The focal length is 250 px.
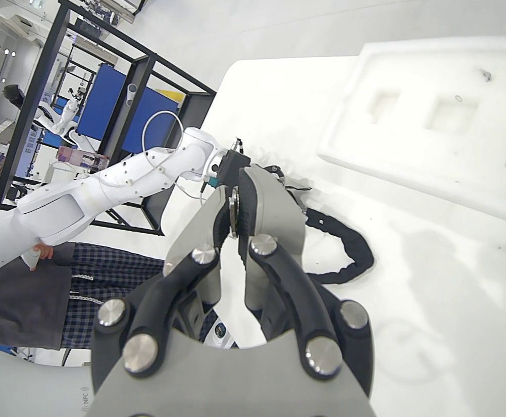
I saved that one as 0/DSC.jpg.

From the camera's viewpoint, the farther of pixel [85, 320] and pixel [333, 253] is pixel [85, 320].
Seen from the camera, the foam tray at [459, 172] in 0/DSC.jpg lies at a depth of 0.283 m.
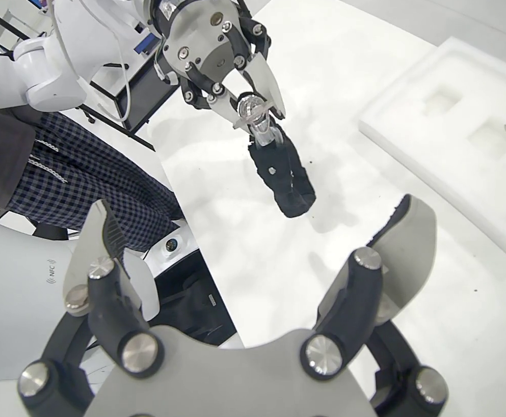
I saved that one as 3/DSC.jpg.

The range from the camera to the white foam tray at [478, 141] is 0.337 m.
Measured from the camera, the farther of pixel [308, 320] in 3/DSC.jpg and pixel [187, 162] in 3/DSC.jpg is pixel [187, 162] in 3/DSC.jpg.
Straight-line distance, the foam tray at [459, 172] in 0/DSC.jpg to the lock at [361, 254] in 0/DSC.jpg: 0.159 m.
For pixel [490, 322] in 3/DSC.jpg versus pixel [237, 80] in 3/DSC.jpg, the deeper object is pixel [237, 80] in 3/DSC.jpg.
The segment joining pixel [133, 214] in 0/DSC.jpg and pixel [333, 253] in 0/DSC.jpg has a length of 2.233 m.
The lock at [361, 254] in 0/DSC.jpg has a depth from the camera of 0.358 m.
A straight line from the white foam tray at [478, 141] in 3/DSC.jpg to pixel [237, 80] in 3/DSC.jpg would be 0.519 m long.
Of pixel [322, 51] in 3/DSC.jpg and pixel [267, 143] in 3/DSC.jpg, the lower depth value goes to pixel [267, 143] in 3/DSC.jpg.
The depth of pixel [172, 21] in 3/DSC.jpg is 0.192 m.
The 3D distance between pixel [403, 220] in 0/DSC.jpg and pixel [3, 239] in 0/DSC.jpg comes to 0.667 m.
